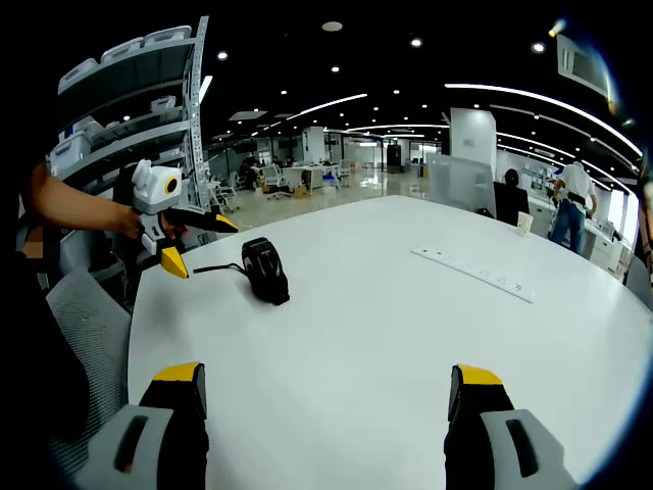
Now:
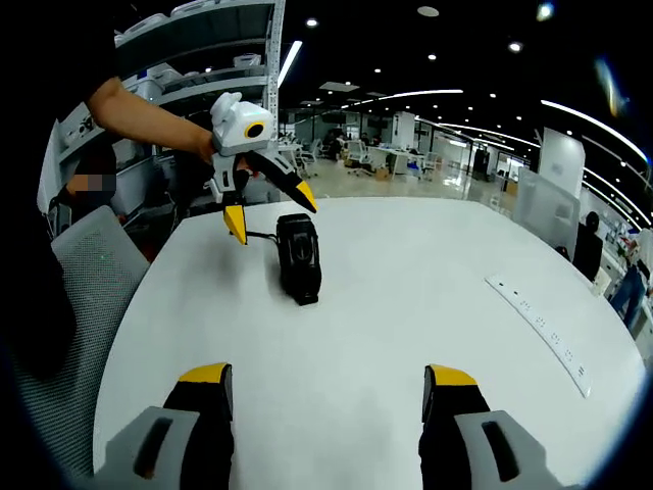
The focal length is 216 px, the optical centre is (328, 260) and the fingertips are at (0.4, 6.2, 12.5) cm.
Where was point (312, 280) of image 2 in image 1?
[282, 284]
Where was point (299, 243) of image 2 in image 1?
[267, 257]
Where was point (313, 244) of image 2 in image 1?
[276, 256]
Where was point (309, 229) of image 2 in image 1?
[270, 246]
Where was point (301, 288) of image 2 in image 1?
[275, 292]
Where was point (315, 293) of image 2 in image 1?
[286, 293]
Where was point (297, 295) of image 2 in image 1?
[273, 299]
